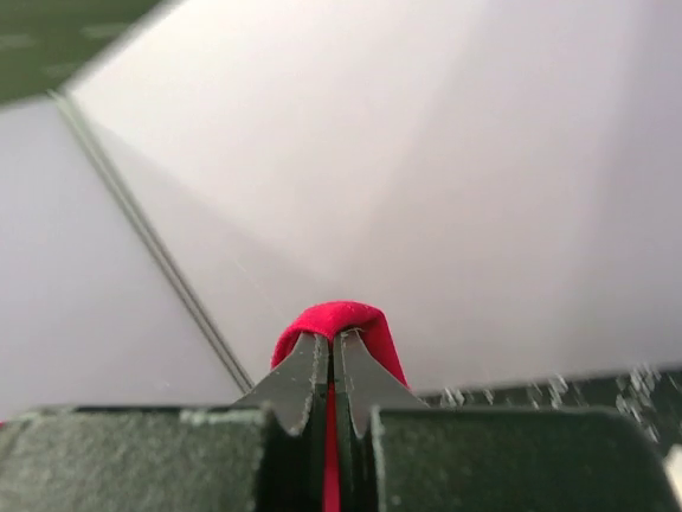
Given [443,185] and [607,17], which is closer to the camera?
[607,17]

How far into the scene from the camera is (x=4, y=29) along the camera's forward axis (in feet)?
7.87

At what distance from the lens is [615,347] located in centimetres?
82.3

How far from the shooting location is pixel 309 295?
1024 mm

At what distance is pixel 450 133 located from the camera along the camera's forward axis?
0.74 metres

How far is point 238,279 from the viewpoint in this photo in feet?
3.53

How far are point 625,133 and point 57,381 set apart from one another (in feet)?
3.46

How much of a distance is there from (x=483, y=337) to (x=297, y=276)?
404 millimetres

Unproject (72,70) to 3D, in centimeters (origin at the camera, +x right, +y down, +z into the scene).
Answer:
(-154.5, -106.8, 265.0)

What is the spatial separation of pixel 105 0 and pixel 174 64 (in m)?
2.61

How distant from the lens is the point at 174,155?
968 mm

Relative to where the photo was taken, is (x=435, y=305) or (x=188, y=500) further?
(x=435, y=305)

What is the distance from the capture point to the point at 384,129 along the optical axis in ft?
2.56

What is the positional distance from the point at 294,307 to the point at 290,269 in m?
0.10

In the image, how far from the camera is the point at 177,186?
39.62 inches

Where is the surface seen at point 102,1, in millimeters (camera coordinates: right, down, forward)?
(-1473, -1568, 2848)

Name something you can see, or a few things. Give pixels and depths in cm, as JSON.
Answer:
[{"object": "cloth", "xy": [334, 319], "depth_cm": 13.3}]

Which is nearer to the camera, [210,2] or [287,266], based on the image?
[210,2]
